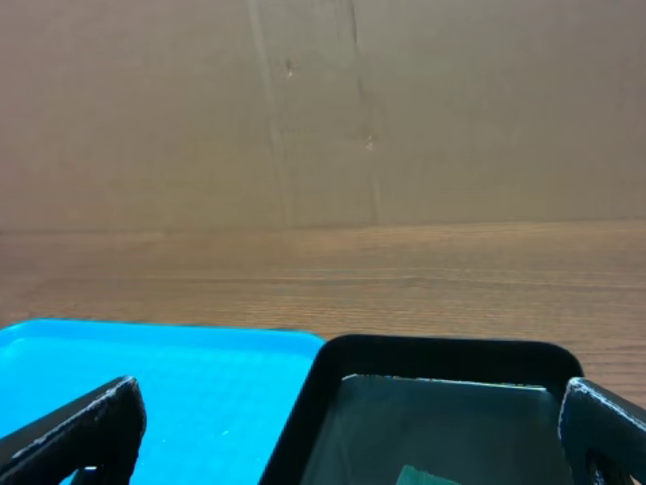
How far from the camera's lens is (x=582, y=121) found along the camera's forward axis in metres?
0.511

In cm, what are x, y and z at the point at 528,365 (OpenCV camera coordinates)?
(15.5, 9.3, 31.9)

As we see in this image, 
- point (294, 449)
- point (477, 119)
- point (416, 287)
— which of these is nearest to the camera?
point (294, 449)

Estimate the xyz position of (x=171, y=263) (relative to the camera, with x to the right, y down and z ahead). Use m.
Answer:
(-0.220, 0.030, 0.651)

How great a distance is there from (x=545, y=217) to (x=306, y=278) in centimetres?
33.2

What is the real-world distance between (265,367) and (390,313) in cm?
13.5

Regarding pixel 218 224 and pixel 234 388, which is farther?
pixel 218 224

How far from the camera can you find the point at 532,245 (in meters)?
0.518

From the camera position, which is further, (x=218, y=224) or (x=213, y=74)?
(x=218, y=224)

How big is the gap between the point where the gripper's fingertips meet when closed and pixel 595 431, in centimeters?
4.8

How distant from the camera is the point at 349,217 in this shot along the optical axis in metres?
0.666

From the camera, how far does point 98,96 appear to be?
716 mm

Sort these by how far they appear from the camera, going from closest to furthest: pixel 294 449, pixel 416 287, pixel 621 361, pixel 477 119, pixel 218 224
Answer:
pixel 294 449 < pixel 621 361 < pixel 416 287 < pixel 477 119 < pixel 218 224

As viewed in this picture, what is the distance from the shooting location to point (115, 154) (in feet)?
2.477

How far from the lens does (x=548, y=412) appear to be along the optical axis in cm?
30.0

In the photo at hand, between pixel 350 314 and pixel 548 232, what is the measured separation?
28.9 cm

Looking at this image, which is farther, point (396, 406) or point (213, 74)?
point (213, 74)

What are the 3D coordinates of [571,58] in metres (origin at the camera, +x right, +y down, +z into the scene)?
(0.290, -0.215, 0.488)

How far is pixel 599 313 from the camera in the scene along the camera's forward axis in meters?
0.386

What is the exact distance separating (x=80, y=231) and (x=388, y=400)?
2.438 feet

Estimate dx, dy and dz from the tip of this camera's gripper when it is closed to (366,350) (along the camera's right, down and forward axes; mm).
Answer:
(30, 54, 260)

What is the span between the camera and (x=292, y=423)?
0.288m

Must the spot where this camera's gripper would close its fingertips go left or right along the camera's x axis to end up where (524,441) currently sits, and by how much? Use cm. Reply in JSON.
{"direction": "right", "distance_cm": 12.9}

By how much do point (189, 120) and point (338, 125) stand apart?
239 millimetres

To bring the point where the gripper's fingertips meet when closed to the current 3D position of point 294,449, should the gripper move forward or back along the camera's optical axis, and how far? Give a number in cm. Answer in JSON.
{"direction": "forward", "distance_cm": 19.0}

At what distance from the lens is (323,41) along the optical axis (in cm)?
57.0

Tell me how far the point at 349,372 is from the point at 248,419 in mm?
88
